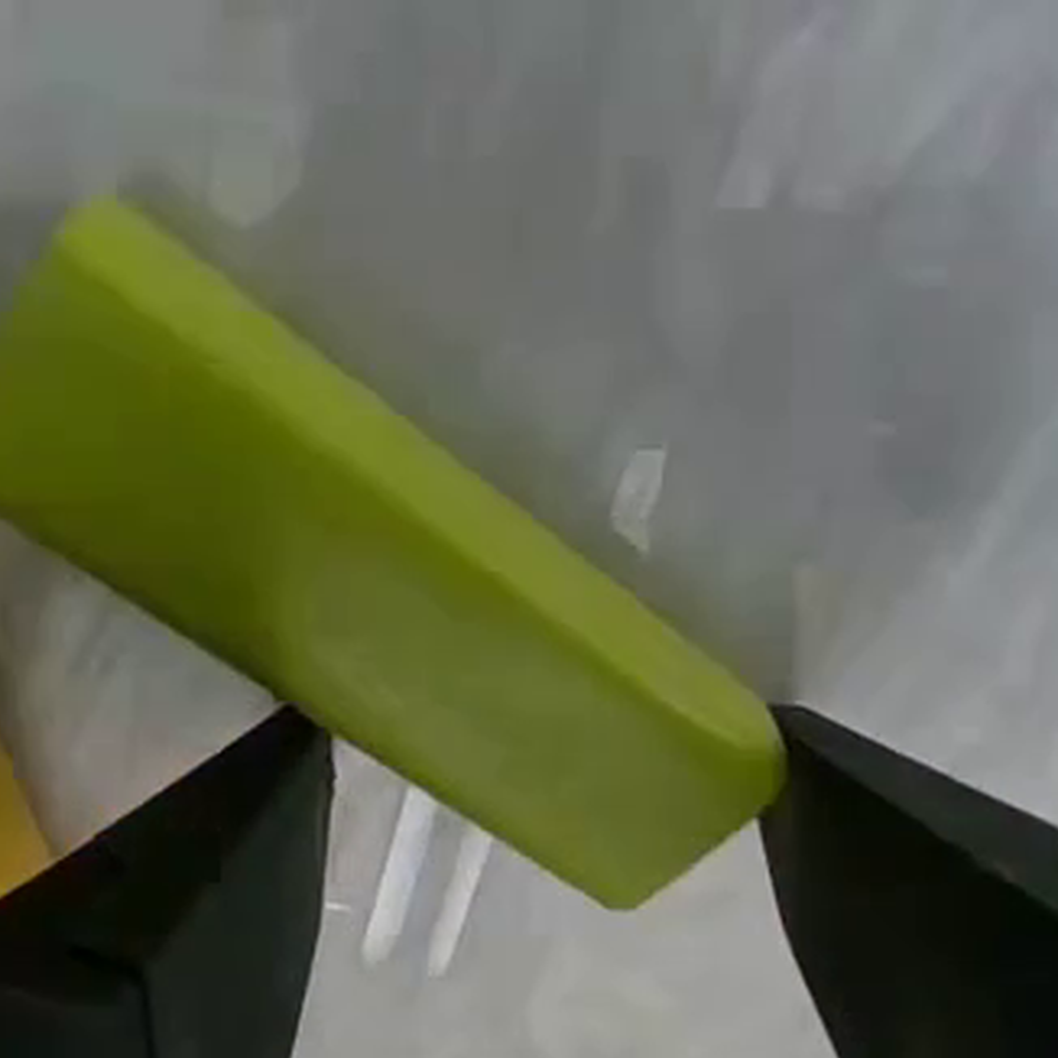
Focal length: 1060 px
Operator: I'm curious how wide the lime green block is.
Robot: 0.026 m
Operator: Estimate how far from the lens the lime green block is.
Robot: 0.085 m
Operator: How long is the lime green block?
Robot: 0.078 m
